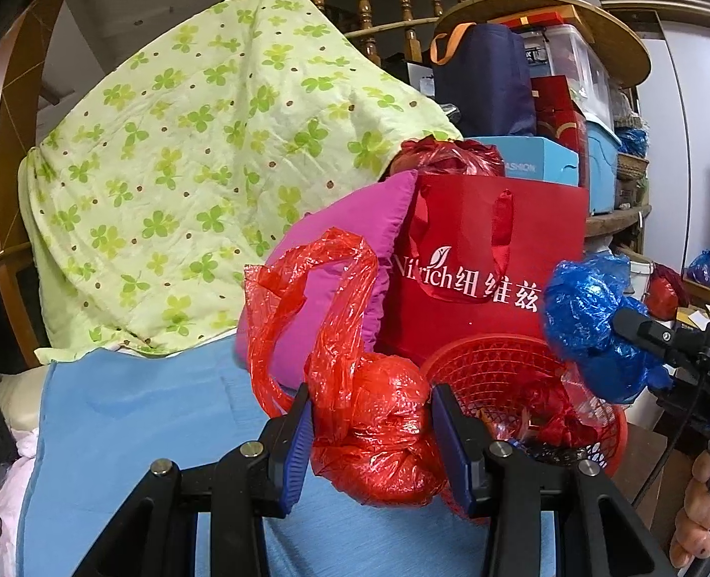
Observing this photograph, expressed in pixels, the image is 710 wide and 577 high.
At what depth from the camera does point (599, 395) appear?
14.4 centimetres

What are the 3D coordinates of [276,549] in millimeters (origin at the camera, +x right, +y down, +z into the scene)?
(-91, 279, 237)

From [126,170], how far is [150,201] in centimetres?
15.7

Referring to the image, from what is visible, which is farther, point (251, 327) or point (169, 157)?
point (169, 157)

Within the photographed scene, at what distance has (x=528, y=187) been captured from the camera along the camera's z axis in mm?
335

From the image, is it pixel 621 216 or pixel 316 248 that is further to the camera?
pixel 621 216

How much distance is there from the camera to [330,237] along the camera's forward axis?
118mm

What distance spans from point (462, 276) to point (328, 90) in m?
0.611

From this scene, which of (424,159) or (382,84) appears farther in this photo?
(382,84)

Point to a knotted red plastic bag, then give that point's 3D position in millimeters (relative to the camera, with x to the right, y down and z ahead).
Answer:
[372,429], at (6, 50, 101)

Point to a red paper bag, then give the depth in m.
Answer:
(492,249), 0.370 m

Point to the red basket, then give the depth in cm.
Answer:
[477,363], 36.6 cm

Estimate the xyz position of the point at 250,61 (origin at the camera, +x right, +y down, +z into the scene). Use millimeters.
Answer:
(-362, -776, 793)

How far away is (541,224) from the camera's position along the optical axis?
0.333 m

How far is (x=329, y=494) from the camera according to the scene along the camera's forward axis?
31.2 centimetres

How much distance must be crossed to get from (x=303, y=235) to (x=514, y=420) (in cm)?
45.7

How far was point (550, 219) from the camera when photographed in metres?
0.323

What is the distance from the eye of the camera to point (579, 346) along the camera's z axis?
0.149 m

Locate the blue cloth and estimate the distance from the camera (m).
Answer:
(135,419), 0.450 m

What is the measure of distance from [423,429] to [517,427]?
290 mm

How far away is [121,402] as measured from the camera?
48.5cm
